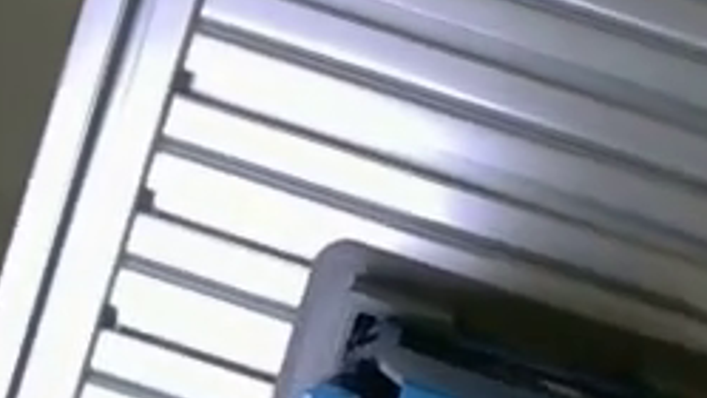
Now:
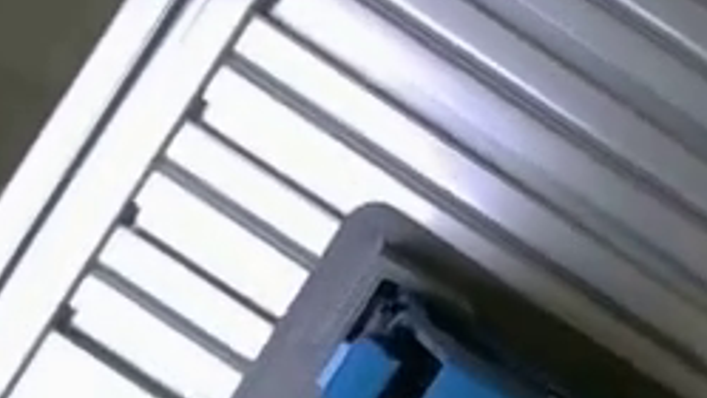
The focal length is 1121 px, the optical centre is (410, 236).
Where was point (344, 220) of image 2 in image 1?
[313, 266]
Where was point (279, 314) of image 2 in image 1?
[275, 372]
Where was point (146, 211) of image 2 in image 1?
[124, 309]
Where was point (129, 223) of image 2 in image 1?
[111, 324]
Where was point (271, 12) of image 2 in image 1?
[190, 88]
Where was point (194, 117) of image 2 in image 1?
[145, 208]
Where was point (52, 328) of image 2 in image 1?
out of view
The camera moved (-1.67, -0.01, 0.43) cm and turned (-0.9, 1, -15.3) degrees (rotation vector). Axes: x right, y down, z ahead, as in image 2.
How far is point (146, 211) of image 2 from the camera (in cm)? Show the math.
In image 1: (124, 309)
Lens distortion: small
Corrected for the turn = (124, 309) rotated by (0.9, -1, 15.3) degrees = (97, 211)
Shift in x = 97 − 146 = -49 px
Pixels from centre = 97 − 410 = -313 px
Depth = (focal length × move right − pixels from centre × move ahead) / shift = (1121 × (-1.67) − (-313) × 0.43) / (-49) = (-1872.07 − (-134.59)) / (-49) = -1737.48 / (-49) = 35.5 cm
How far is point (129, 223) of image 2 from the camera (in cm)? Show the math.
In image 1: (111, 324)
Lens distortion: small
Corrected for the turn = (111, 324) rotated by (0.9, -1, 15.3) degrees = (80, 222)
Shift in x = 80 − 129 = -49 px
Pixels from centre = 80 − 410 = -330 px
Depth = (focal length × move right − pixels from centre × move ahead) / shift = (1121 × (-1.67) − (-330) × 0.43) / (-49) = (-1872.07 − (-141.9)) / (-49) = -1730.17 / (-49) = 35.3 cm
